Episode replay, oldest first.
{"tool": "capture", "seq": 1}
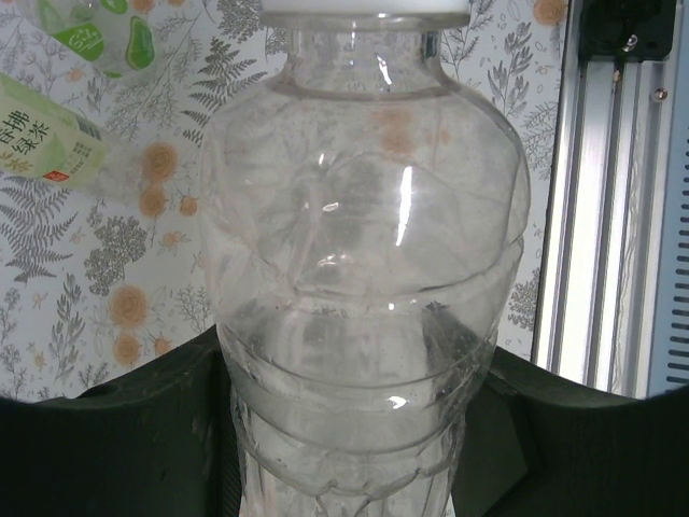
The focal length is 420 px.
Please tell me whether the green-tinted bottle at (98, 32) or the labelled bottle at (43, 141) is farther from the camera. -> green-tinted bottle
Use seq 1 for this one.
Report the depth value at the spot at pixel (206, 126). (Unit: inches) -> 16.4
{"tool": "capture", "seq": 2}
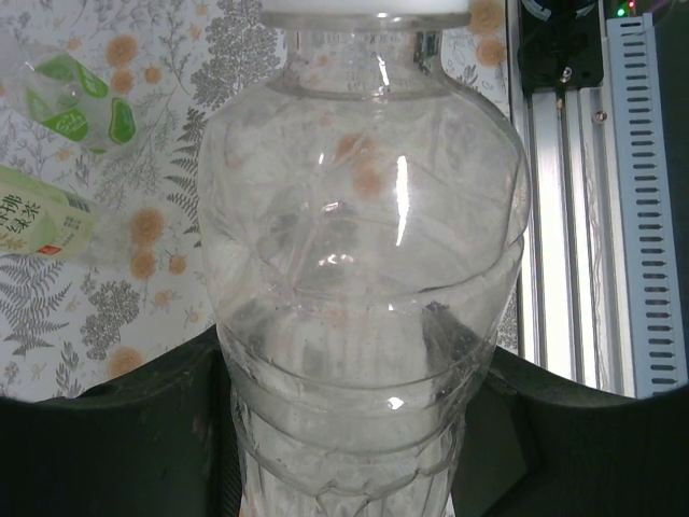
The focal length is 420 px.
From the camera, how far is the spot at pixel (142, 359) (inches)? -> 16.7
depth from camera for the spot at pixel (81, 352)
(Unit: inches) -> 17.1
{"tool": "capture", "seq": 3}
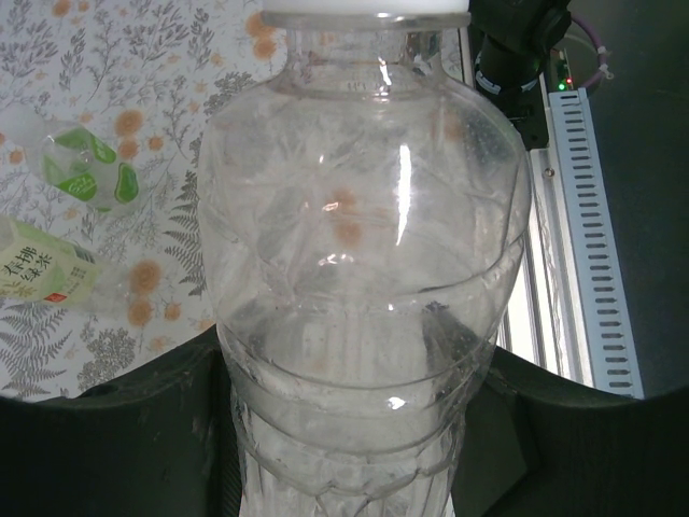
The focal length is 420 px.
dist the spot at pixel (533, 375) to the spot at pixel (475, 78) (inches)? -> 18.8
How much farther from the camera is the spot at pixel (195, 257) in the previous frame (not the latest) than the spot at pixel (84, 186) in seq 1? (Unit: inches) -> 2.9
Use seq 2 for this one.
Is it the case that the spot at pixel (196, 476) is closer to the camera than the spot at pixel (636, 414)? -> No
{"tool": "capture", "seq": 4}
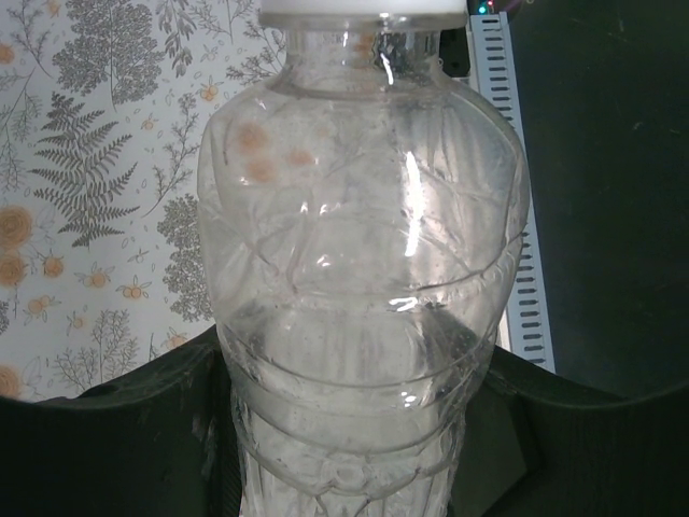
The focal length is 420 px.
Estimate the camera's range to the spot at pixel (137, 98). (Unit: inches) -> 16.3
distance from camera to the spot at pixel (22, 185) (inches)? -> 15.7
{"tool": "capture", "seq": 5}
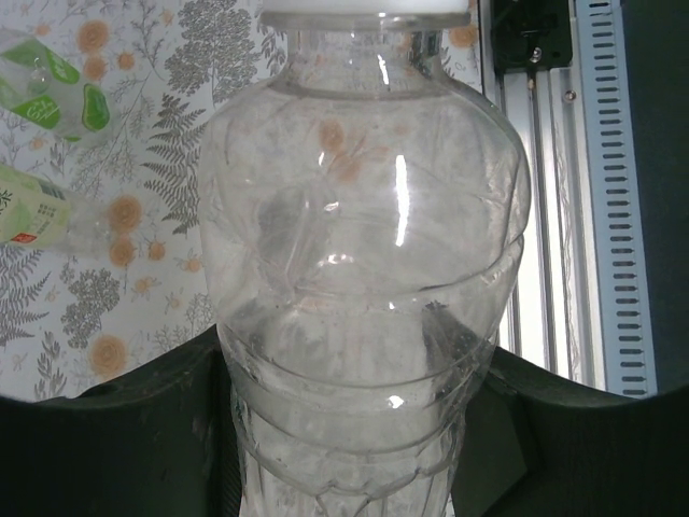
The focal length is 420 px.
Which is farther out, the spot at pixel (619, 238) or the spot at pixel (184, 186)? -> spot at pixel (184, 186)
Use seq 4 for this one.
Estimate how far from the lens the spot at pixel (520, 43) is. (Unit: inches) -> 17.4
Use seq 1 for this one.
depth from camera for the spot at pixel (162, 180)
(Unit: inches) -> 16.5
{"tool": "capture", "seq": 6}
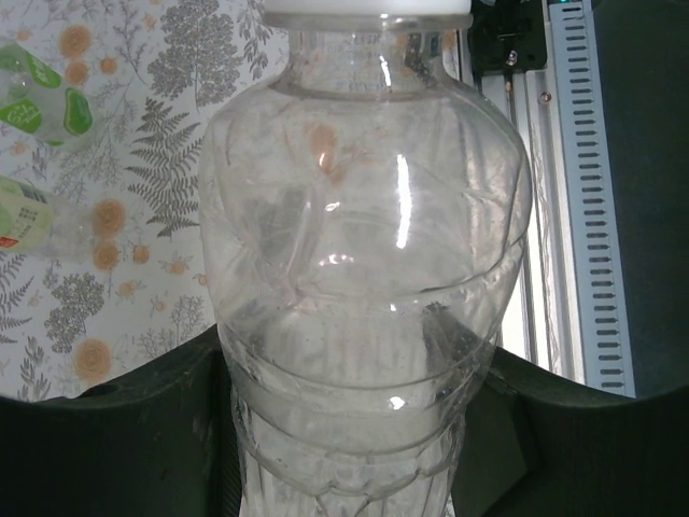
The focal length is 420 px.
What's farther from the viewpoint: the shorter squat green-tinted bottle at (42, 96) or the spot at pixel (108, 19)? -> spot at pixel (108, 19)
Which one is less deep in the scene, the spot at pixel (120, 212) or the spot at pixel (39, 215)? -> spot at pixel (39, 215)
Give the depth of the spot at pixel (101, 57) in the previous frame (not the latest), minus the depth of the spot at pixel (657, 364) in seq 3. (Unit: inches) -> 3.6
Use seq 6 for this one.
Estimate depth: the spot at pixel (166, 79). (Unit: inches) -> 18.1
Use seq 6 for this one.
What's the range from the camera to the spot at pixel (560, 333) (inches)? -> 15.0
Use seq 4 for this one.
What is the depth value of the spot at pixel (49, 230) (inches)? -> 15.5
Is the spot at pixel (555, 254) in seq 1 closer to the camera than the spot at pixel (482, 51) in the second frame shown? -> Yes
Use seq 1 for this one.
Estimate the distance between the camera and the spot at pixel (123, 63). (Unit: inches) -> 15.3
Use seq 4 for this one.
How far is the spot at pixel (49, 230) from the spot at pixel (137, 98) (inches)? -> 6.0
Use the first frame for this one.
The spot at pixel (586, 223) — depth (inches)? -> 14.2
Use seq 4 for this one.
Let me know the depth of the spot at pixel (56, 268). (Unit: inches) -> 15.4
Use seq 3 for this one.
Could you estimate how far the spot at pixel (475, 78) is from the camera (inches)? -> 19.1
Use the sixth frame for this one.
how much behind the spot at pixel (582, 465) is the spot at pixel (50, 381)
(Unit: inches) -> 14.6
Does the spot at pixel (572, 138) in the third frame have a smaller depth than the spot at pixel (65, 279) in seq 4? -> No
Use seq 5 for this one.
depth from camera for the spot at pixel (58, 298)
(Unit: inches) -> 17.4
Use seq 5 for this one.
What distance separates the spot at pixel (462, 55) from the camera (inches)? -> 16.4
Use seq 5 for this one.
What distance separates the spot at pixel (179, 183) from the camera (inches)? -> 17.3
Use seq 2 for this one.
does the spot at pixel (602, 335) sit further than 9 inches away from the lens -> Yes
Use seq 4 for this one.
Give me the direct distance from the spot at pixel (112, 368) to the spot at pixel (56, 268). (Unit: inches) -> 4.3
